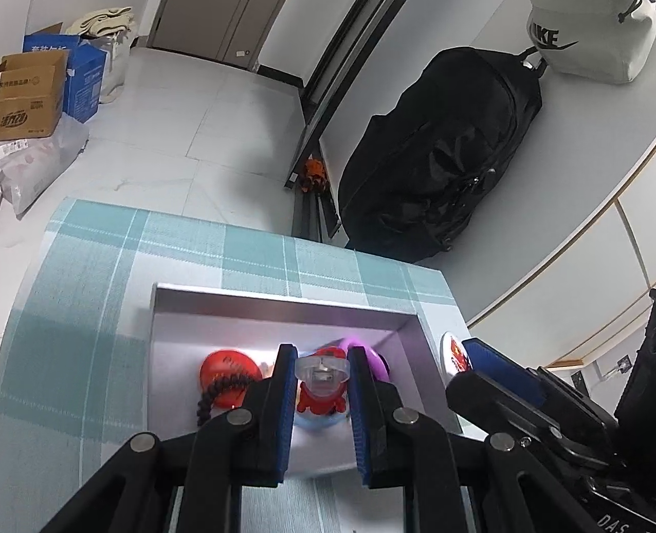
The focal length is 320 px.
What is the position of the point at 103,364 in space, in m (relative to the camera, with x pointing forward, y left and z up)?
(0.151, 0.137, -0.058)

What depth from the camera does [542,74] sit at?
378 millimetres

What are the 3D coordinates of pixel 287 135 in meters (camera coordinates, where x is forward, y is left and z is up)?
(1.443, 0.192, 0.639)

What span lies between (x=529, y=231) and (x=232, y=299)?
451 mm

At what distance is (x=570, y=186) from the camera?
1.167 ft

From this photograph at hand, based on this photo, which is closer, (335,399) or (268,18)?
(335,399)

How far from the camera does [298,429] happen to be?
0.19m

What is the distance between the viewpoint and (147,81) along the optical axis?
1233 millimetres

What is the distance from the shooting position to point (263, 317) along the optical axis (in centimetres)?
18.5

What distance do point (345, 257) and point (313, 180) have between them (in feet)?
2.67

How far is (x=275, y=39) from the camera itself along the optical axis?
70.10 inches

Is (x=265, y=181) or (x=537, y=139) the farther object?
(x=265, y=181)

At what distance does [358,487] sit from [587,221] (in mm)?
441

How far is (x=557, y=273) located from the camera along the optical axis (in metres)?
0.43

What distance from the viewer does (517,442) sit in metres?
0.06

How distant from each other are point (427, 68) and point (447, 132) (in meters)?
0.18

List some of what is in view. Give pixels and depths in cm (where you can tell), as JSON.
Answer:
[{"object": "open gift box", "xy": [279, 307], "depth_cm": 18.1}, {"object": "clear cap", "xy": [323, 383]}]

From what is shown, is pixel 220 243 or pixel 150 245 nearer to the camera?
pixel 150 245
